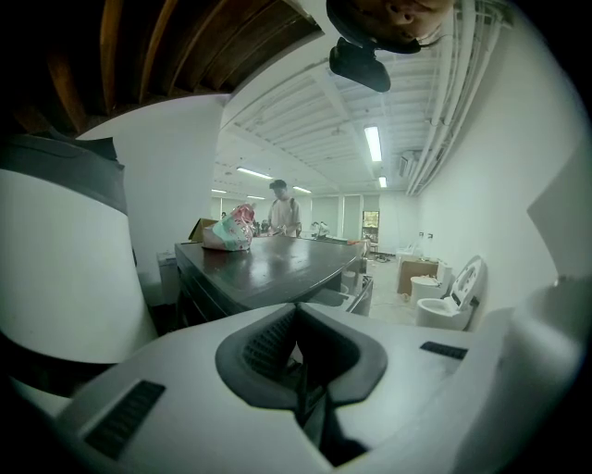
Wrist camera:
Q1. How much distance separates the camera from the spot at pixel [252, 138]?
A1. Somewhere near 2.4 meters.

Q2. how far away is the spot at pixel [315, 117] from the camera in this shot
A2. About 1.8 meters from the camera.

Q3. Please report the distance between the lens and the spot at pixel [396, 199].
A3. It's about 4.2 meters away.

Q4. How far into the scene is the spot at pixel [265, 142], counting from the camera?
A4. Roughly 2.6 meters from the viewpoint.

